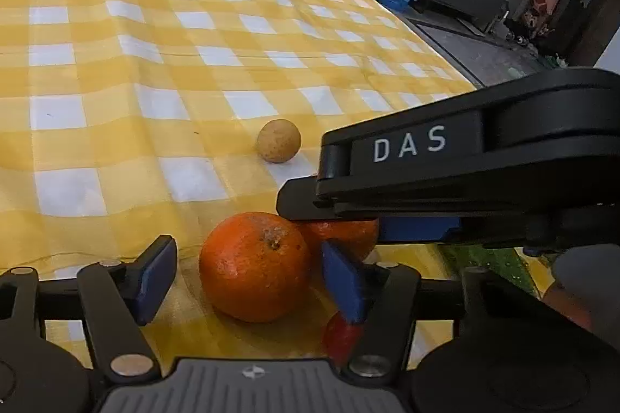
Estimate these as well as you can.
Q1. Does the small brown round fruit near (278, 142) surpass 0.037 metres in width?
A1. Nope

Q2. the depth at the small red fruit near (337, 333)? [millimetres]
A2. Roughly 145 millimetres

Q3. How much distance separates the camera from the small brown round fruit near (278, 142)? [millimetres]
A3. Roughly 225 millimetres

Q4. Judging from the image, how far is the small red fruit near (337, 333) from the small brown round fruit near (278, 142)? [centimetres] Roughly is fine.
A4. Roughly 11 centimetres

